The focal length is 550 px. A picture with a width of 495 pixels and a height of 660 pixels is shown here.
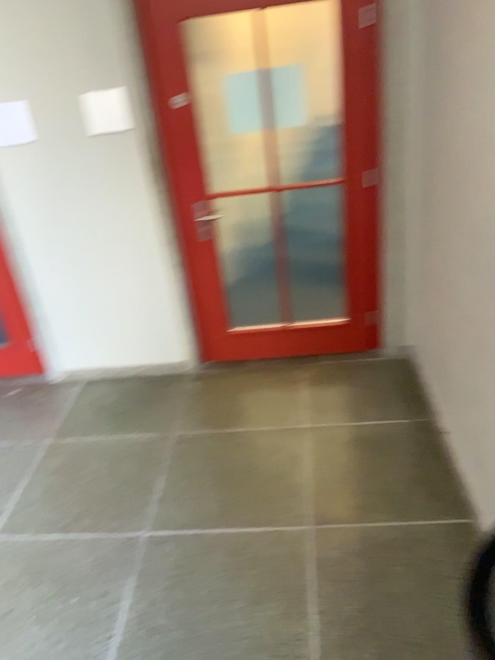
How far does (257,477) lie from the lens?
8.71ft

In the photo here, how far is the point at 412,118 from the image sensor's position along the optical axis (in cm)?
274

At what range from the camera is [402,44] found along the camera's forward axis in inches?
104

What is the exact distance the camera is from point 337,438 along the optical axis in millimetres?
2830

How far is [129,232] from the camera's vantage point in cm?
319

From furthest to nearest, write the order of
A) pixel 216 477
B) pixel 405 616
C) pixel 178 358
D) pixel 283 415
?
pixel 178 358
pixel 283 415
pixel 216 477
pixel 405 616

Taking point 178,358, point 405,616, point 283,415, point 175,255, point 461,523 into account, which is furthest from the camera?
point 178,358

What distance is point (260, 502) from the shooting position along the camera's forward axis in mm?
2504

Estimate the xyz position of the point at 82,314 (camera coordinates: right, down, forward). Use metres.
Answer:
(-1.05, -0.09, 3.47)

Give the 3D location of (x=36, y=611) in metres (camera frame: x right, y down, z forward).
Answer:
(-0.83, 1.11, 2.16)

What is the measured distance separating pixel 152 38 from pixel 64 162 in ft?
2.63

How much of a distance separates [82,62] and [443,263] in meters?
2.04

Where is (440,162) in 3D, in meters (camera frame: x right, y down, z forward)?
(0.85, -0.73, 2.43)

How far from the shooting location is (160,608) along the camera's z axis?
2098 mm

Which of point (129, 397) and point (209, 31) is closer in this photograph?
point (209, 31)

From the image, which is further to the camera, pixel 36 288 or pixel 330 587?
pixel 36 288

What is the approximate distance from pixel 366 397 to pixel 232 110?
173cm

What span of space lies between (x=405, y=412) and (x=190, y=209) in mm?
1640

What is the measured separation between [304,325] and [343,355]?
0.31m

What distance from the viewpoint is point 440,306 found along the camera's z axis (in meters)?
2.60

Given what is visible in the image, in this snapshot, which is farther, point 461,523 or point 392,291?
point 392,291

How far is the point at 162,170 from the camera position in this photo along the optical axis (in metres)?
3.02

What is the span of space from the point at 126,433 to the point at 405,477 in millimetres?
1505
